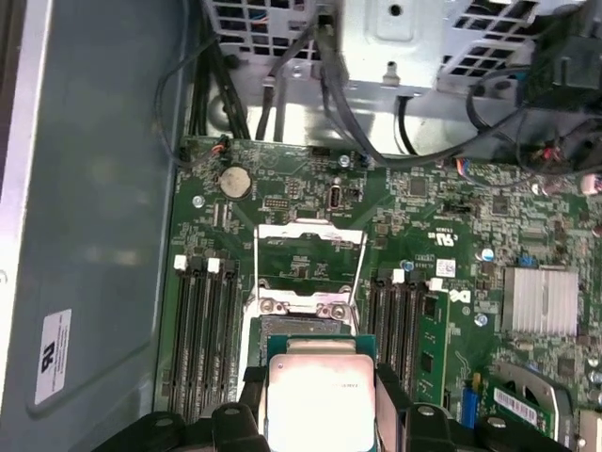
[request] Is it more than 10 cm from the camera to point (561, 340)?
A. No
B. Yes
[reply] B
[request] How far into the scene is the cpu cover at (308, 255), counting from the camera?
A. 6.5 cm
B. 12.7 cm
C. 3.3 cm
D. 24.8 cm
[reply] D
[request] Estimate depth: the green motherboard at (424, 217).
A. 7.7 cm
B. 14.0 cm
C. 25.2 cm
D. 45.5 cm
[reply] C
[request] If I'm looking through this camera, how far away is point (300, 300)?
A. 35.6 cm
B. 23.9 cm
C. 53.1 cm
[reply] B
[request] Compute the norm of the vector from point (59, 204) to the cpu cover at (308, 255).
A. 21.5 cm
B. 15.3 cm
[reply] B
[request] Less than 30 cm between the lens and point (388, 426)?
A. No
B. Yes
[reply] B
